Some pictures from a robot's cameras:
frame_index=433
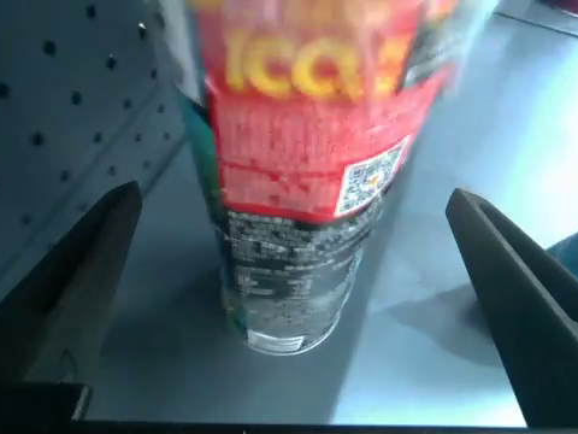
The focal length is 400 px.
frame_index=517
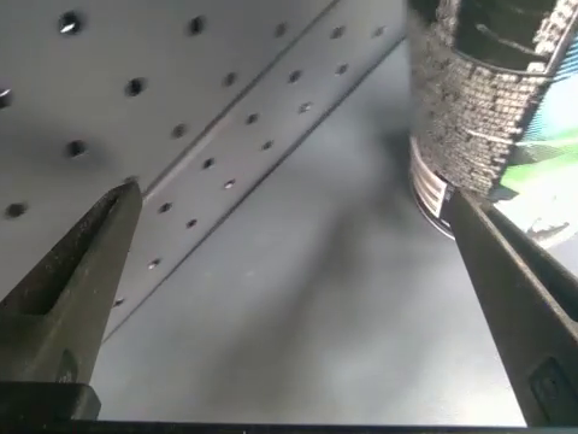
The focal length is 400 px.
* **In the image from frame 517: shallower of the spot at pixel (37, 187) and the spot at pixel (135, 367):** the spot at pixel (37, 187)
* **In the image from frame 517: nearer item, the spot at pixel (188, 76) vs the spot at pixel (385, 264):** the spot at pixel (188, 76)
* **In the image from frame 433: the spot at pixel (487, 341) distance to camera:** 22 centimetres
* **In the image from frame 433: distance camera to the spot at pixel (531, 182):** 29 centimetres
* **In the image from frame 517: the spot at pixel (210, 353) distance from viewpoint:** 18 centimetres
